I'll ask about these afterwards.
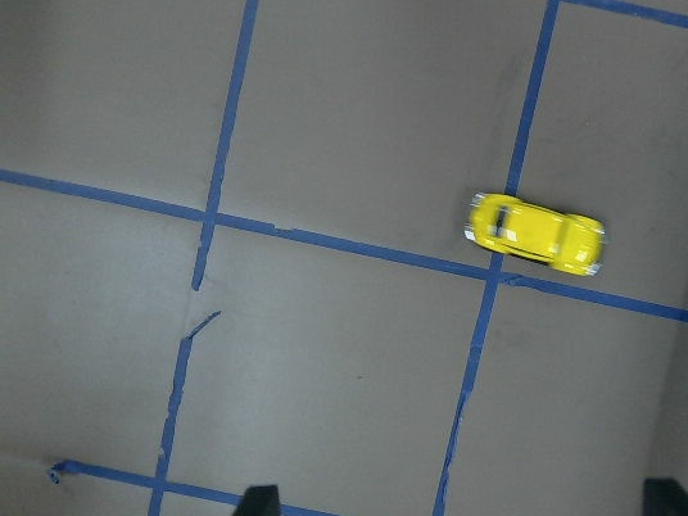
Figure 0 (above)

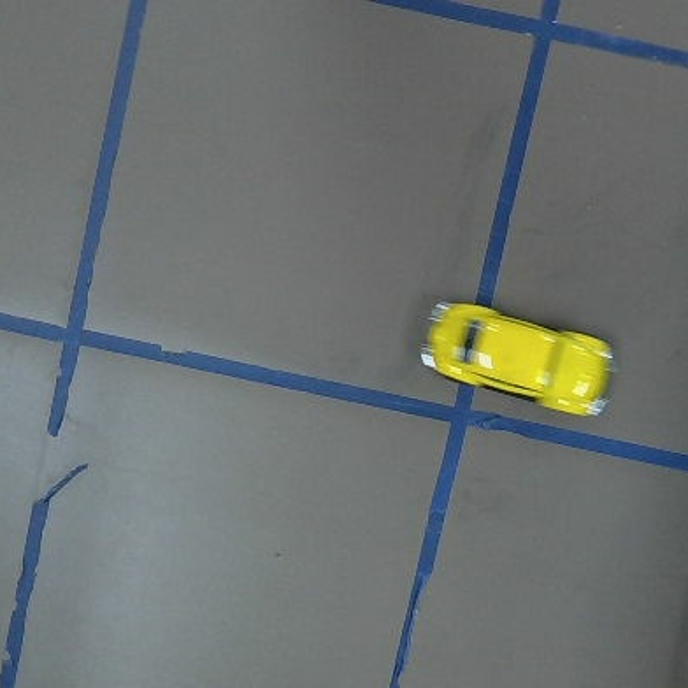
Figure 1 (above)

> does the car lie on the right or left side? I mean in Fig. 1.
right
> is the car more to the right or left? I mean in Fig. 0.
right
